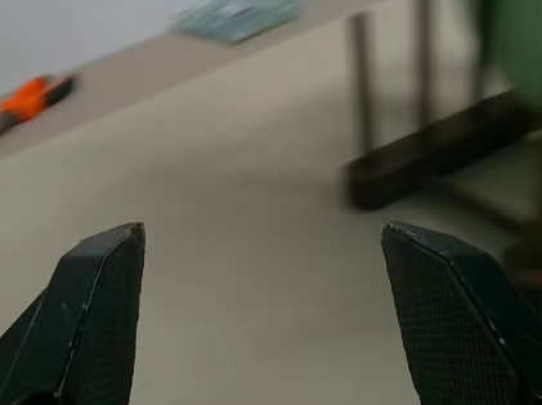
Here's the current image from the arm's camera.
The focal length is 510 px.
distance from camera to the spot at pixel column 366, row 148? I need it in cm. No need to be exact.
Approximately 27 cm
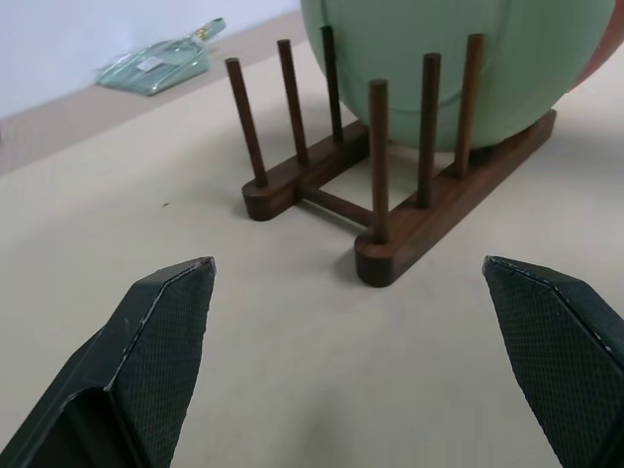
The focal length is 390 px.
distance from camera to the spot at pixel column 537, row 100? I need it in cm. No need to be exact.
Approximately 21 cm
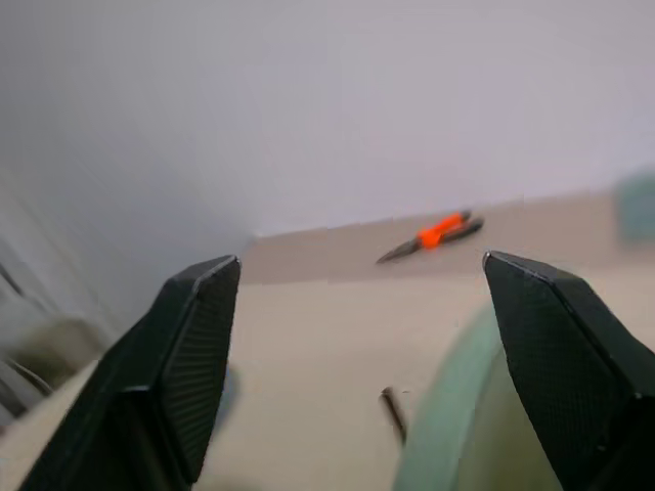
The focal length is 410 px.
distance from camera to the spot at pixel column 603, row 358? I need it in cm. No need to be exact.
Approximately 6 cm
